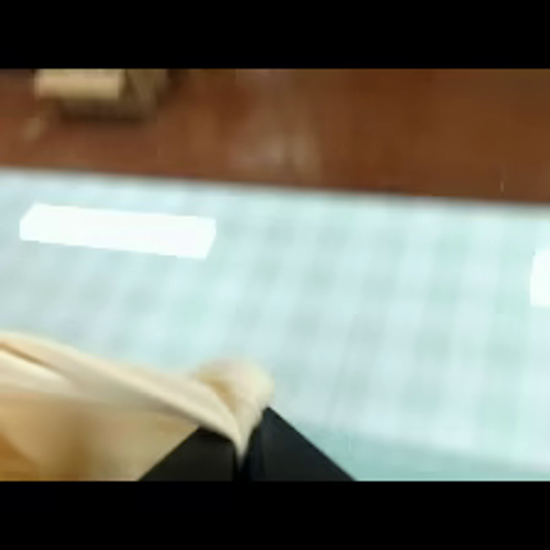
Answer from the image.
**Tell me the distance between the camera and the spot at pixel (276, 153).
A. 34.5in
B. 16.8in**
A

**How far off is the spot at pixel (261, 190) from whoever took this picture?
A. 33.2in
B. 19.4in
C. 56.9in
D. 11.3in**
A

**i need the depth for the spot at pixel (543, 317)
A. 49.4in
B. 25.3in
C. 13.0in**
B

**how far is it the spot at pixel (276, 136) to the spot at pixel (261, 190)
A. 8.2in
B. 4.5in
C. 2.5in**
B

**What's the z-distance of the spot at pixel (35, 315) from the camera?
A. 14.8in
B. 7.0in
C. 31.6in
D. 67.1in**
C

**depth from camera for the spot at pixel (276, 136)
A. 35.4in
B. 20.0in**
A

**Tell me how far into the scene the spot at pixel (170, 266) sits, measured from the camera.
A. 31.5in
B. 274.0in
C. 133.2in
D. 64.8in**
A

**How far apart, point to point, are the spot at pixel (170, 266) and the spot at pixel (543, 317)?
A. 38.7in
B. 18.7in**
B

